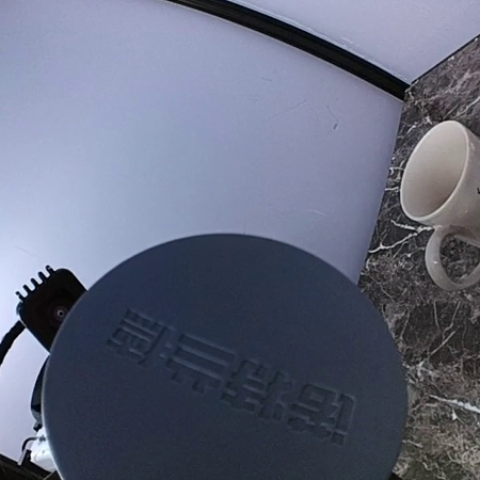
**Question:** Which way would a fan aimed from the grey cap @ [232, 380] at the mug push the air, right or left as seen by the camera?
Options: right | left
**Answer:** right

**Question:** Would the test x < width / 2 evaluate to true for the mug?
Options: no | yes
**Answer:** no

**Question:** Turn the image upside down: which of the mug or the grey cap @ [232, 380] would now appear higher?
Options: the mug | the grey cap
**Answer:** the grey cap

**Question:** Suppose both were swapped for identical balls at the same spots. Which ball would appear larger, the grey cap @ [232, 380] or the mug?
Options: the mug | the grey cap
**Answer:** the grey cap

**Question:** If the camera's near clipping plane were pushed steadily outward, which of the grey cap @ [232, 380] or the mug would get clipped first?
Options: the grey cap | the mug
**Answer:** the grey cap

